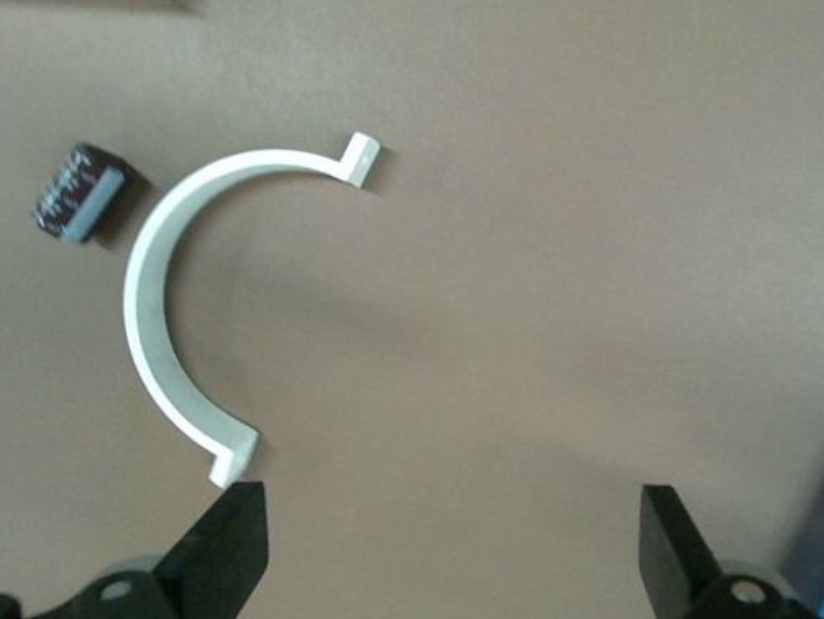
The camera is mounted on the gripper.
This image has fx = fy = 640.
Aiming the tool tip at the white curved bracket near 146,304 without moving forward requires 17.4 centimeters to the left and 3.3 centimeters up.
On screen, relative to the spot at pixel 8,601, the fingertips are higher.
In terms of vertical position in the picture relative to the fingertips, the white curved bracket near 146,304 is further up.
